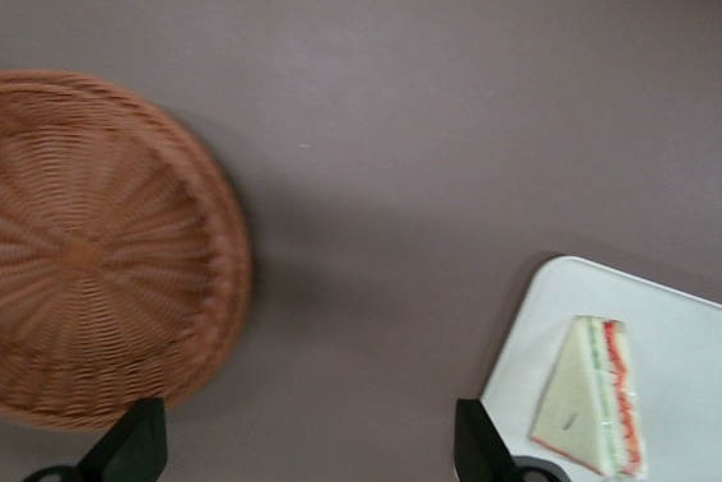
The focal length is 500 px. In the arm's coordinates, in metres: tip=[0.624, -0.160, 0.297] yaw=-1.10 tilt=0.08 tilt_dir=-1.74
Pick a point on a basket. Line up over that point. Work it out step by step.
Basket: at (97, 263)
Going straight down, the gripper lands at: (315, 237)
Error right in the image ~ -0.190 m
Error up in the image ~ -0.016 m
Image right, in the arm's axes = (cos(yaw), sin(yaw)) = (cos(-1.10), sin(-1.10)) = (0.454, -0.891)
Image up, in the arm's axes = (-sin(yaw), cos(yaw)) = (0.891, 0.454)
Move = error right * image right + error up * image up = -0.190 * (0.454, -0.891) + (-0.016) * (0.891, 0.454) = (-0.101, 0.162) m
New position = tip + move = (0.624, -0.160) + (-0.101, 0.162) = (0.523, 0.002) m
Distance to move = sqrt((-0.101)**2 + 0.162**2) = 0.191 m
Lined up to begin with (within 0.02 m)? 0.191 >= 0.02, so no
